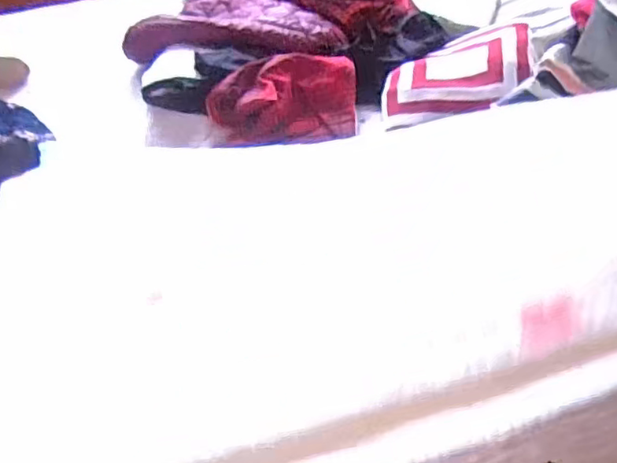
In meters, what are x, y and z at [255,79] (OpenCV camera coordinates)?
(-0.086, -0.246, 0.965)

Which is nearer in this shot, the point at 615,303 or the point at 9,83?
the point at 615,303

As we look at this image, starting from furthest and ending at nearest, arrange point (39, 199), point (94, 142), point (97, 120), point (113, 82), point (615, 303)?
point (113, 82) > point (97, 120) > point (94, 142) > point (39, 199) > point (615, 303)

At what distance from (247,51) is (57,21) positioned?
683 mm

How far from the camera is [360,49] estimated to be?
3.409 ft

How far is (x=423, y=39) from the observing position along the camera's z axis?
1.05 meters

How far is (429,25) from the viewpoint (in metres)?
1.07

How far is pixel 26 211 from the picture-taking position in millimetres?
577

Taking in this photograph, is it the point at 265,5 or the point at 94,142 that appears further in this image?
the point at 265,5

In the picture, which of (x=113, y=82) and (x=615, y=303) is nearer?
(x=615, y=303)

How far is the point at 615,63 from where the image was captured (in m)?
0.62

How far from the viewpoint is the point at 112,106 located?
3.881ft

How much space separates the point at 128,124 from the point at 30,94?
10.51 inches

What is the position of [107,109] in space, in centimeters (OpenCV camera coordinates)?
(-39.5, -23.9, 116.9)

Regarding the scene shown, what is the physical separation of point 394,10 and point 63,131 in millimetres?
636

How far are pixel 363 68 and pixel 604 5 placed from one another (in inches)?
18.00

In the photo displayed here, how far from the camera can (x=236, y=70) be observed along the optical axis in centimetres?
98.1

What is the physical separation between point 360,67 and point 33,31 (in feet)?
2.80

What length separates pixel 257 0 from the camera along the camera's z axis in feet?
3.92

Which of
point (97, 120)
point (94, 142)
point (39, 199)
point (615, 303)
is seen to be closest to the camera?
point (615, 303)

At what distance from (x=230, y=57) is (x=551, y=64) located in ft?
1.76

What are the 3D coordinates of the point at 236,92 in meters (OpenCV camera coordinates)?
(-0.116, -0.223, 0.955)

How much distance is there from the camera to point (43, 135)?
3.414ft
